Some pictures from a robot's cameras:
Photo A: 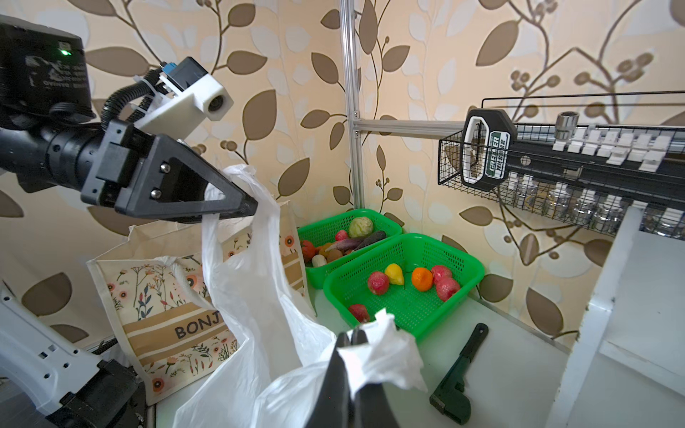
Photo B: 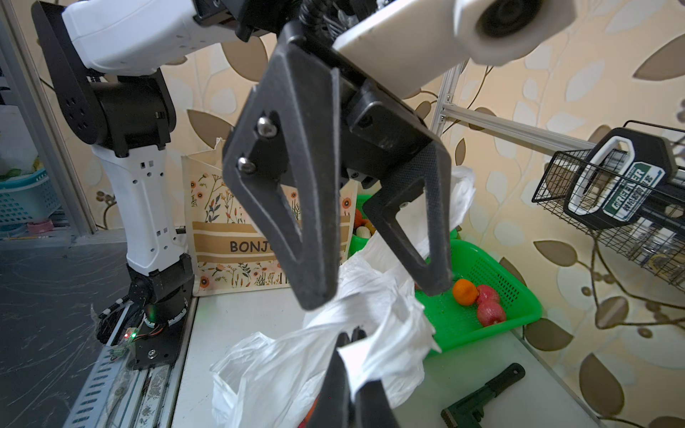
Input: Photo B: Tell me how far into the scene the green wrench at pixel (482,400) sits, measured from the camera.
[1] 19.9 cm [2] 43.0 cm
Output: 2
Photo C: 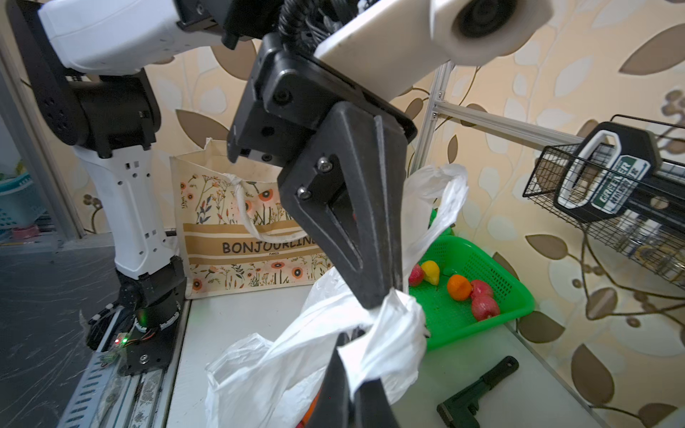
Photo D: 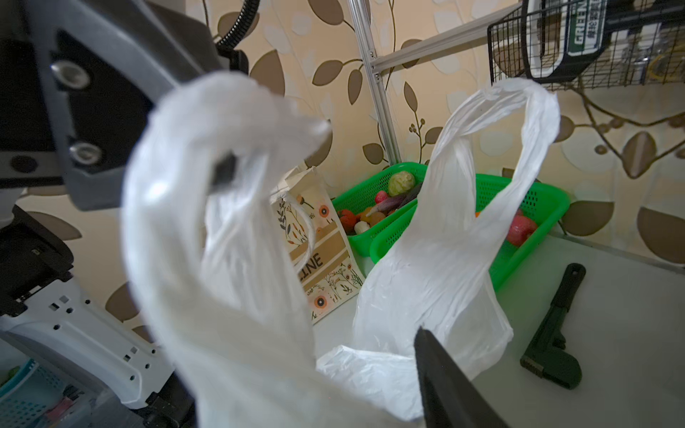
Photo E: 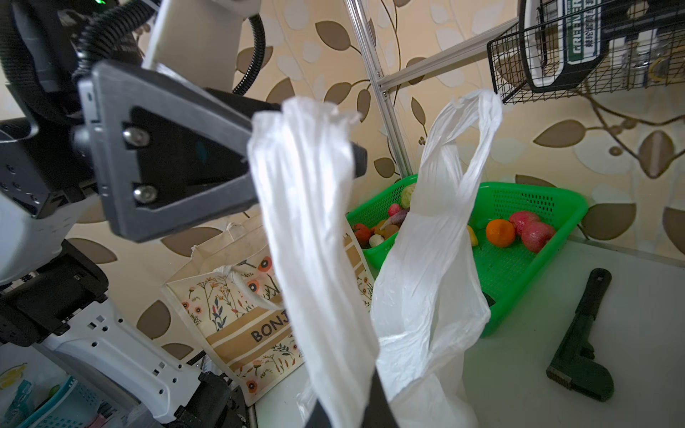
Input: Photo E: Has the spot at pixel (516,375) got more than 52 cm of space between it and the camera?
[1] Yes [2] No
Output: 2
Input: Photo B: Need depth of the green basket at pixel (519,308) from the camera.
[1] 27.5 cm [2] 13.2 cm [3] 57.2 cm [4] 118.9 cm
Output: 3
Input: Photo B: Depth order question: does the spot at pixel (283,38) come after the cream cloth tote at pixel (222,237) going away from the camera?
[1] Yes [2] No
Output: 2
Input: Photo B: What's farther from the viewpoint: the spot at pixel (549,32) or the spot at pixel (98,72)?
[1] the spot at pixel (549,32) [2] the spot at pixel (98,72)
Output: 2
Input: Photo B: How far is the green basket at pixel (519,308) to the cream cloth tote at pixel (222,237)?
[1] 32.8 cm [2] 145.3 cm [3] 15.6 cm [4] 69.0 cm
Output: 4
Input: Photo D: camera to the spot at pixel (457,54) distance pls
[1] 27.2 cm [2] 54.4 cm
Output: 2
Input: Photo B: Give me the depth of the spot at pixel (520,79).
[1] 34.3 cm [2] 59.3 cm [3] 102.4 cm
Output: 2
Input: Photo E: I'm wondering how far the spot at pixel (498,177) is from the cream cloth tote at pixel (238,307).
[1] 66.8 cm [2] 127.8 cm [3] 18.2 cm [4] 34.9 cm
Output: 1
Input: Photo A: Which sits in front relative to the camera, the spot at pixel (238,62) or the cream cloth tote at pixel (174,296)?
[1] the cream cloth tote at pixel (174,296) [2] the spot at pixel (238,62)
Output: 1
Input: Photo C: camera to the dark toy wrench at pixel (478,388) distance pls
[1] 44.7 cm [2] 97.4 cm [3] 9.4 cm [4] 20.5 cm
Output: 1
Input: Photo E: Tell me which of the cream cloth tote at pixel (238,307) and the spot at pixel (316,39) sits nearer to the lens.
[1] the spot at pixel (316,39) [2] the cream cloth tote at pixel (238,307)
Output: 2
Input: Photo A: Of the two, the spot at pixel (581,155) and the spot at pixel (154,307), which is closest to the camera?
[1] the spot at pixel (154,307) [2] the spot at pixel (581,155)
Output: 2
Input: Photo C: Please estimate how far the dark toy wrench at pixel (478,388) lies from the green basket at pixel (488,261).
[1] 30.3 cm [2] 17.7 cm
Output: 1
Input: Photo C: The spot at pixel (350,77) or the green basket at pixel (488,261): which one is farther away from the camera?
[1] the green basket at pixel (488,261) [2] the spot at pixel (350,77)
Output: 1
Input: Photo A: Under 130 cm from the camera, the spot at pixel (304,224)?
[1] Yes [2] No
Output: 1
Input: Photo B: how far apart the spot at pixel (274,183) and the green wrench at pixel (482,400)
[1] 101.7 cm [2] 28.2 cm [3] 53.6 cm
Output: 3
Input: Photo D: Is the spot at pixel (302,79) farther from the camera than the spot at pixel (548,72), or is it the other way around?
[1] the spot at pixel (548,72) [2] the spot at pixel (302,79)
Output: 2
